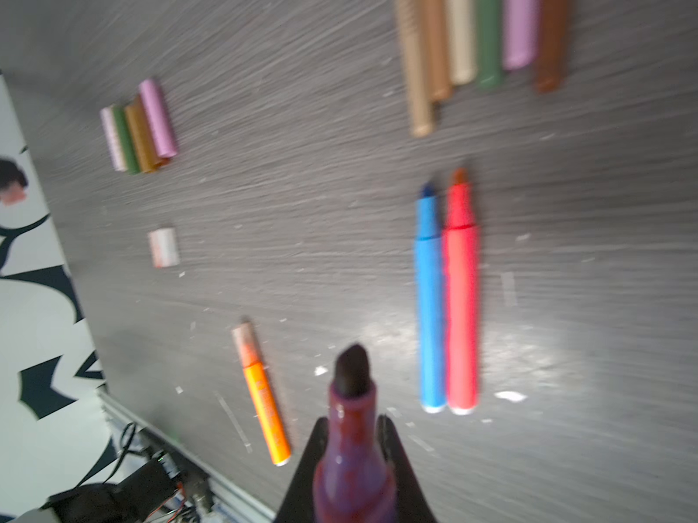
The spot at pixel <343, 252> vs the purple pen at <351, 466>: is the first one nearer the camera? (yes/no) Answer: No.
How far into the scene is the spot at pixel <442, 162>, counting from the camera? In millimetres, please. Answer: 149 mm.
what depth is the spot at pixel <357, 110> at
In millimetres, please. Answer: 168 mm.
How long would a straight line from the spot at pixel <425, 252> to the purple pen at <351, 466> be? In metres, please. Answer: 0.11 m.
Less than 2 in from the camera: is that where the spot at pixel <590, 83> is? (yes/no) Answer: No.
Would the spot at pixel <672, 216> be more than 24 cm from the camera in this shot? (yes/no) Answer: No.
